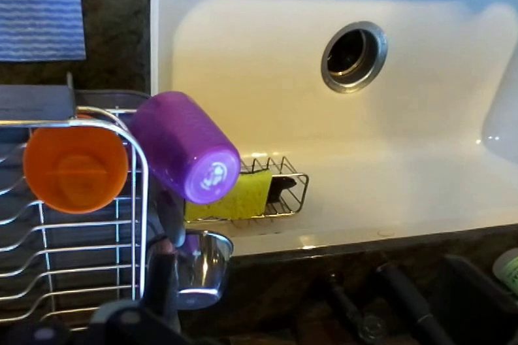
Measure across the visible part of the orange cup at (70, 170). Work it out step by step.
Physical size: about 7.8 cm
Edges: (23, 170), (128, 170)
Size in the image = 128 - 23 = 105 px
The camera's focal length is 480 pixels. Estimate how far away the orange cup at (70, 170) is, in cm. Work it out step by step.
Distance from the camera = focal length * physical size / size in the image = 480 * 7.8 / 105 = 35.7 cm
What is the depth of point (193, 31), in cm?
66.7
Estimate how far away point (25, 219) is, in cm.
48.5
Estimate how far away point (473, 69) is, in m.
0.83
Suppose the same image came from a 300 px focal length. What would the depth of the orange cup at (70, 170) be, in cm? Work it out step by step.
Distance from the camera = focal length * physical size / size in the image = 300 * 7.8 / 105 = 22.3 cm
